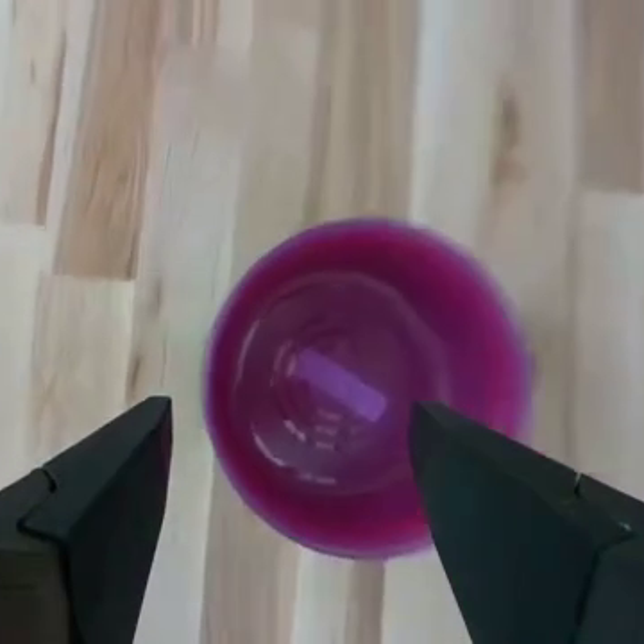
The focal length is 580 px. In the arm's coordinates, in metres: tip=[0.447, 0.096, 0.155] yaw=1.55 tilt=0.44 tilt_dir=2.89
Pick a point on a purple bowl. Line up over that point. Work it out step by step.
Purple bowl: at (365, 324)
Going straight down, the gripper lands at: (234, 396)
Offset right in the image ≈ 0.051 m
Offset up in the image ≈ 0.031 m
Image right, in the arm's axes = (cos(yaw), sin(yaw)) = (cos(1.55), sin(1.55)) = (0.021, 1.000)
Image up, in the arm's axes = (-sin(yaw), cos(yaw)) = (-1.000, 0.021)
Move = offset right * image right + offset up * image up = 0.051 * (0.021, 1.000) + 0.031 * (-1.000, 0.021) = (-0.030, 0.052) m
Goal = tip + move = (0.447, 0.096) + (-0.030, 0.052) = (0.417, 0.148) m
Distance to move = sqrt((-0.030)^2 + 0.052^2) = 0.060 m
Lined up before the move (within 0.02 m)? 0.060 >= 0.02, so no
